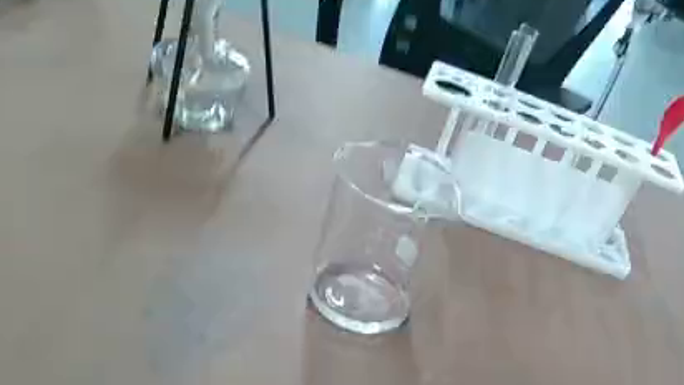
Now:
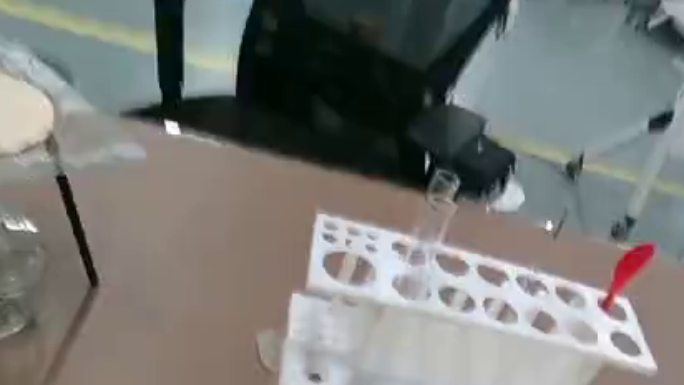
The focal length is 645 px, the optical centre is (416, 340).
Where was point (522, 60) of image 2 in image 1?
[647, 97]
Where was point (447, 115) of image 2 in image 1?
[560, 92]
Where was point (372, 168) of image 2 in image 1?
hidden
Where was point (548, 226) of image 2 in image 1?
hidden
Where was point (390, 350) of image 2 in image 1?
[478, 171]
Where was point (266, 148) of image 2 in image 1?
hidden
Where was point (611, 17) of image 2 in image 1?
out of view
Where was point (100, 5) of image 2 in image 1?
hidden
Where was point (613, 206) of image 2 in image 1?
out of view
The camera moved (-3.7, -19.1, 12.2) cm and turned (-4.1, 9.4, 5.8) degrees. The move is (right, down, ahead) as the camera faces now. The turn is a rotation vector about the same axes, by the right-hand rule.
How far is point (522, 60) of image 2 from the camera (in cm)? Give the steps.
In image 1: (647, 97)
Lens distortion: small
With the camera's turn undone = (647, 97) rotated by (4.1, -9.4, -5.8) degrees = (511, 37)
Disparity in y = 37 - 60 = -23 px
Pixels from centre = 37 - 340 = -303 px
Depth = (focal length * move down - pixels from centre * move ahead) / disparity = (645 * (-19.1) - (-303) * 12.2) / (-23) = (-12319.5 - (-3696.6)) / (-23) = -8622.9 / (-23) = 374.9 cm
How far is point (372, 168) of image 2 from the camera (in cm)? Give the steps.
In image 1: hidden, so can't triangulate
Depth by eye ≈ 129.6 cm
